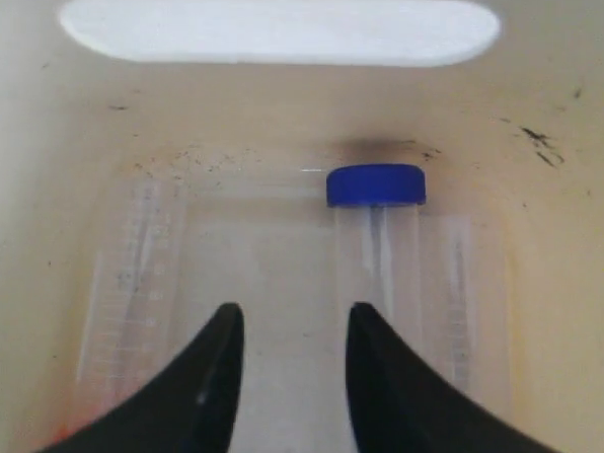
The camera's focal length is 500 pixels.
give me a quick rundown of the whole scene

Wrist-cam style view of a beige surface with dark specks and scuffs. A clear tube with a blue cap lies among other transparent plastic, with a white rounded strip across the top and a reddish patch at lower left. Two dark gripper fingers come in from the bottom, with nothing visibly gripped between them.

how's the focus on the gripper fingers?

Soft and blurry.

So how far away from us is the surface at (382, 235) in this picture (meters)?

0.191

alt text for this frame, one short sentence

Two dark gripper fingers in front of clear plastic items, one with a blue cap, on a scuffed pale surface.

